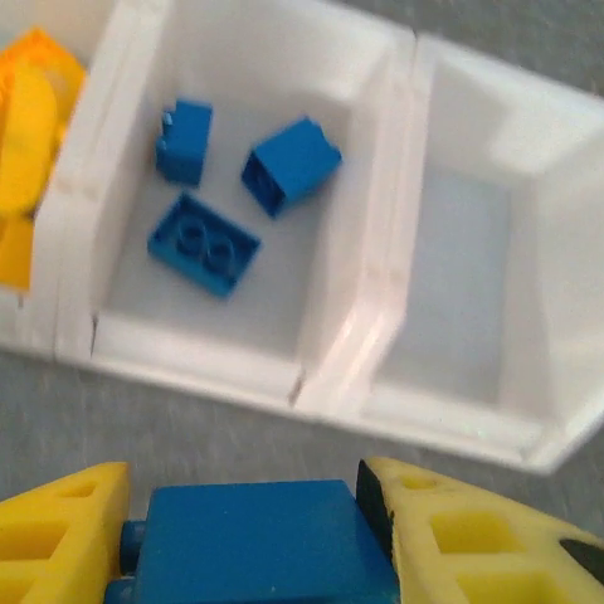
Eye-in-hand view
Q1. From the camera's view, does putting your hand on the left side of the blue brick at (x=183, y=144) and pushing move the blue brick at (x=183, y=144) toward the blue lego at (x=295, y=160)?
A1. yes

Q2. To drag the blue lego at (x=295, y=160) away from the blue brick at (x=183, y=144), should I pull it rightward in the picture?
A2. yes

